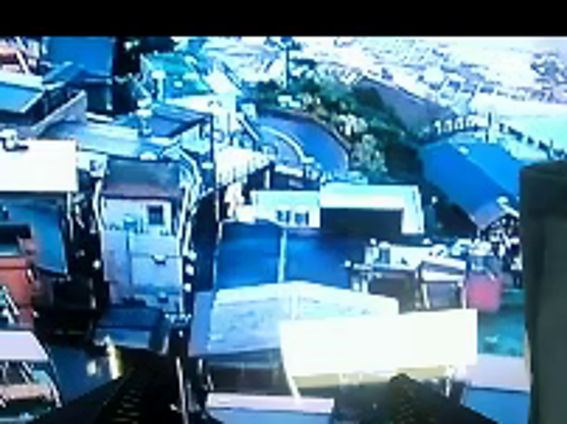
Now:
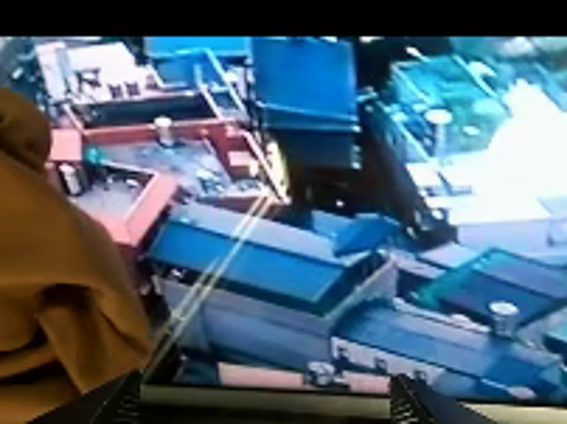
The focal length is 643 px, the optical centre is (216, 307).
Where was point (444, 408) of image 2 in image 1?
on the gripper
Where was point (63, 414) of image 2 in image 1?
on the gripper
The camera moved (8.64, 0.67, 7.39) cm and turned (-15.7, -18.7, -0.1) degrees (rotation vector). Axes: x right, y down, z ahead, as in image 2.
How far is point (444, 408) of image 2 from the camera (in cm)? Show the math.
Same point in image 1: it moves with the camera, so can't triangulate
Depth ≈ 14.7 cm
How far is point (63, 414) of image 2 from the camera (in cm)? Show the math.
Same point in image 1: it moves with the camera, so can't triangulate
Depth ≈ 14.2 cm
